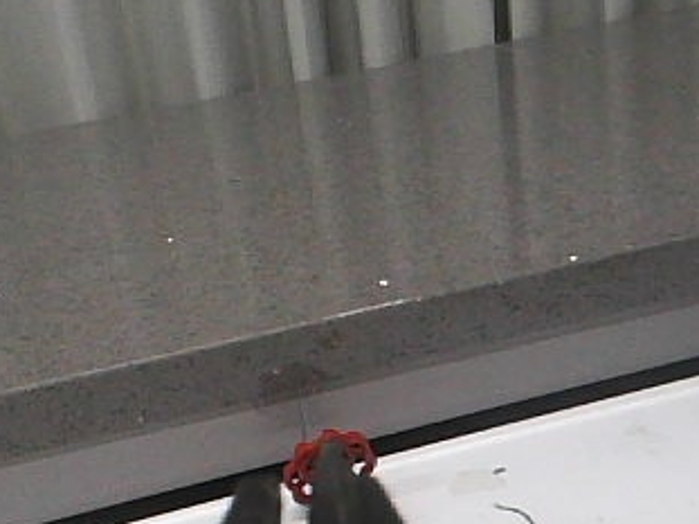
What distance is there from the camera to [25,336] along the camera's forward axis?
0.643m

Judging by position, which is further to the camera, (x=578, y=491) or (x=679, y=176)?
(x=679, y=176)

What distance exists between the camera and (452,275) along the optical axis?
0.638 m

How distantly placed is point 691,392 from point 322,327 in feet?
0.768

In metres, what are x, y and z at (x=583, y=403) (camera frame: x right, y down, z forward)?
(0.142, 0.086, 0.673)

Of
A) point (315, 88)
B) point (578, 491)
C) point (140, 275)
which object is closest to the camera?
point (578, 491)

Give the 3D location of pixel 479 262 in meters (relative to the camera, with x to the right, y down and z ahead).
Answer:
(0.077, 0.000, 0.655)

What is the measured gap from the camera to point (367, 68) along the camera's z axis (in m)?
1.223

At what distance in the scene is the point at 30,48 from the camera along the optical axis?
44.99 inches

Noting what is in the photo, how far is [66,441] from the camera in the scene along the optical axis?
59.3cm

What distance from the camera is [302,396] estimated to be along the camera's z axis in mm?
623

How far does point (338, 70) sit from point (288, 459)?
69.0 cm

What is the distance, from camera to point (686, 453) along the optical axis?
24.06 inches

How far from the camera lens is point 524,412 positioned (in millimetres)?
665

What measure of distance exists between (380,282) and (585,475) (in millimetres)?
158

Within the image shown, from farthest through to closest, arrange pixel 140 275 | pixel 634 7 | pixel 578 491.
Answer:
pixel 634 7
pixel 140 275
pixel 578 491

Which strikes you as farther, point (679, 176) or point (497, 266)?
point (679, 176)

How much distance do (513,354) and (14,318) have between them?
304mm

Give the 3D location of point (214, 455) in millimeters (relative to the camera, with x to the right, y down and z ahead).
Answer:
(-77, 110, 622)

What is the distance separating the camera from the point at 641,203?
709 mm

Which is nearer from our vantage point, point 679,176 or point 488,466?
point 488,466

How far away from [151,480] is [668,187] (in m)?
0.380

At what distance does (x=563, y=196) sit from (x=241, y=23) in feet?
1.866
